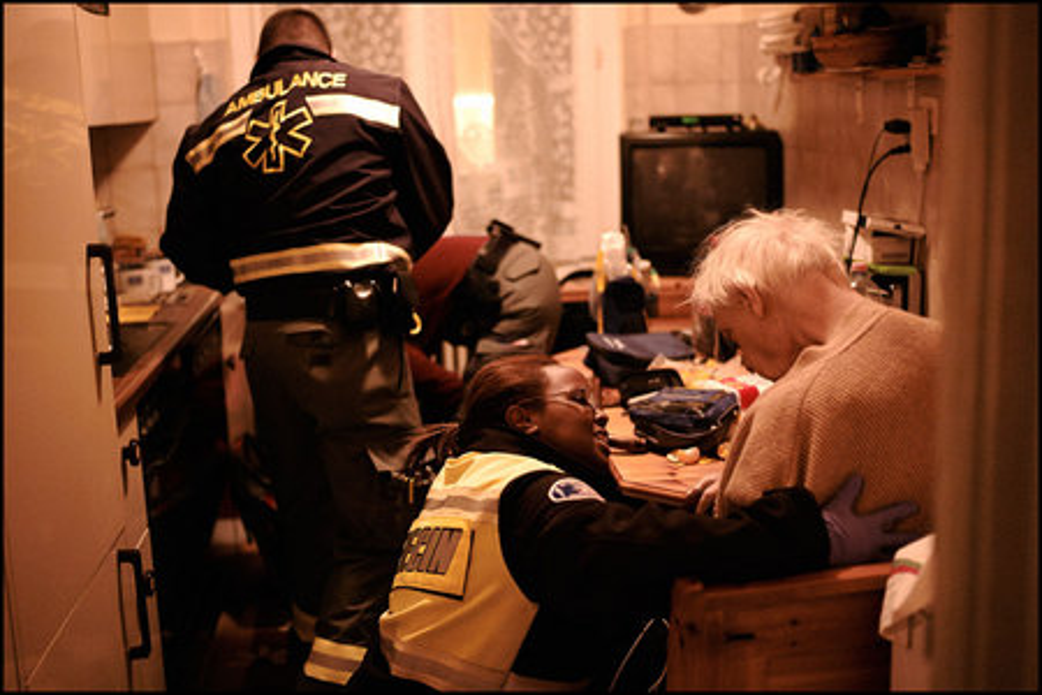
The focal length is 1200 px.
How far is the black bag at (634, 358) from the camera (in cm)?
313.0
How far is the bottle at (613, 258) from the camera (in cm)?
354.9
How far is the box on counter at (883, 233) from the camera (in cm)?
312.9
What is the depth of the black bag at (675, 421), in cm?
258.0
